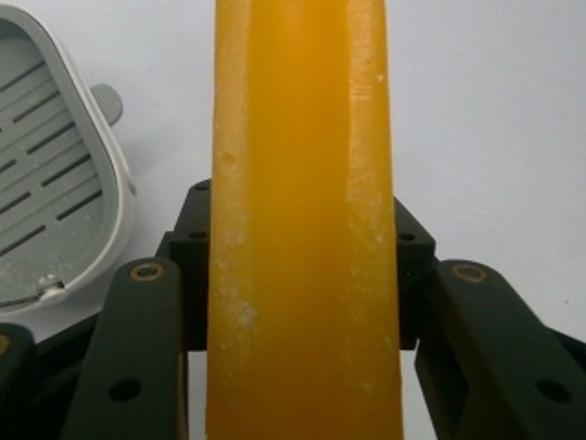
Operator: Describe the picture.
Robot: A black gripper is around a long orange bar with whitish marks, above a white surface with a grey and white slotted dish at the left.
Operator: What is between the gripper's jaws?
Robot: A long orange bar.
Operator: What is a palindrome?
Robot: It's a word or phrase that reads the same forwards and backwards.
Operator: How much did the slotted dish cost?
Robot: I can't tell its price from the photo.
Operator: please estimate depth for the point at (x=502, y=87)
Answer in centimetres. Round it.
Robot: 25 cm
Operator: What's the depth of the orange soap bar at pixel (x=303, y=220) in this frame? Answer in centimetres. Round it.
Robot: 7 cm
